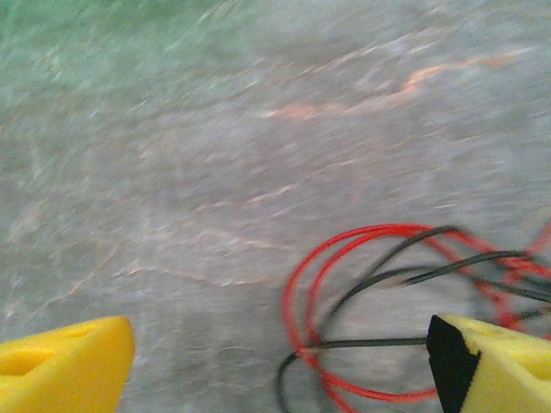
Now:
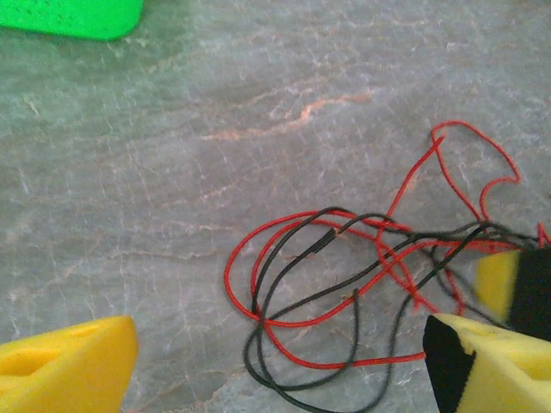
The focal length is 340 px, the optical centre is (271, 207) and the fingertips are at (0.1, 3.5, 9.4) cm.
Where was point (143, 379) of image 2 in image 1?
out of view
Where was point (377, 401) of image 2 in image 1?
out of view
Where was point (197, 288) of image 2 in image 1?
[233, 330]
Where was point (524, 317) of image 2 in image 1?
out of view
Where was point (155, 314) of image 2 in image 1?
[177, 359]
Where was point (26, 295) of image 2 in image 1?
[23, 312]
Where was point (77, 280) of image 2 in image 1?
[84, 300]
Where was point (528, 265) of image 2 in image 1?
out of view
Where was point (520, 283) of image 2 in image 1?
out of view
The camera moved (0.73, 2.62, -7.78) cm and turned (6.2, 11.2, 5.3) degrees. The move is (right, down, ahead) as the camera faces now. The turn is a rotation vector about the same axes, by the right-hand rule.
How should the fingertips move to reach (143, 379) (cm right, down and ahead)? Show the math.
Same point in image 1: out of view, so can't triangulate
Depth ≈ 20.6 cm
Right of the camera ≈ -7.9 cm
Down from the camera ≈ 10.6 cm
From the fingertips = (right, down, depth) - fingertips = (-7.9, 10.6, 20.6) - (0.1, 3.5, 9.4) = (-8.0, 7.1, 11.2) cm
Would closing now pinch that exact spot? no
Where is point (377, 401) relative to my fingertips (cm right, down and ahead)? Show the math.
Same point in image 1: out of view, so can't triangulate
Depth ≈ 22.6 cm
Right of the camera ≈ 7.1 cm
Down from the camera ≈ 13.1 cm
From the fingertips = (right, down, depth) - fingertips = (7.1, 13.1, 22.6) - (0.1, 3.5, 9.4) = (7.0, 9.6, 13.2) cm
Would closing now pinch that exact spot? no
